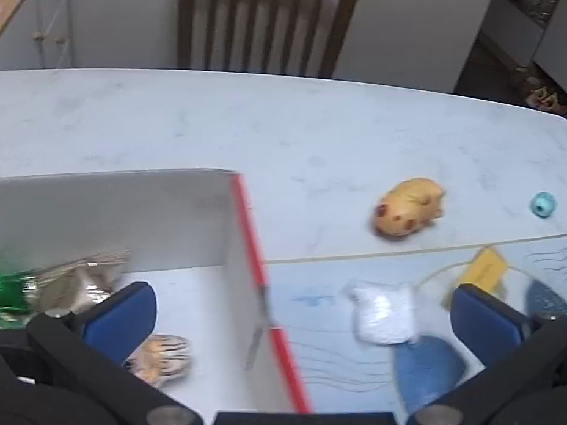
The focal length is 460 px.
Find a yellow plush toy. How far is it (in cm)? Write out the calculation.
Position in the image: (408, 206)
Endpoints: (396, 185), (419, 230)
Size in the image = sqrt((419 - 396)**2 + (230 - 185)**2) = 51 px
True size ~ 4.9 cm
Depth = focal length * true size / size in the image = 460 * 4.9 / 51 = 44.2 cm
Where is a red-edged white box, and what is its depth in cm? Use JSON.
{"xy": [249, 228], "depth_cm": 27.8}
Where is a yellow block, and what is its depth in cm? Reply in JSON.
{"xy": [484, 267], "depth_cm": 39.4}
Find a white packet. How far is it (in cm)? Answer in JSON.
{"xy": [383, 311], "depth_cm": 35.6}
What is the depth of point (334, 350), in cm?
34.0
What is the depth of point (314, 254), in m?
0.407
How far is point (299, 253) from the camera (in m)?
0.404
